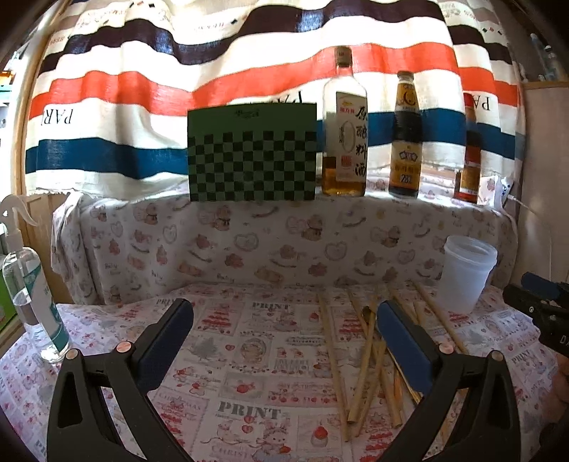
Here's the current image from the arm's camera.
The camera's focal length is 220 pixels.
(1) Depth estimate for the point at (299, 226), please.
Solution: 31.0cm.
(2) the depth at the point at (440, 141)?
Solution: The point at (440, 141) sits about 27.7cm away.
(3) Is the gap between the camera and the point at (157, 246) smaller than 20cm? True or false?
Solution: False.
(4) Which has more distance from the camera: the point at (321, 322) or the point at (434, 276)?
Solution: Probably the point at (434, 276).
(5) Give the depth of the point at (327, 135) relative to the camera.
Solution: Roughly 29.6cm.
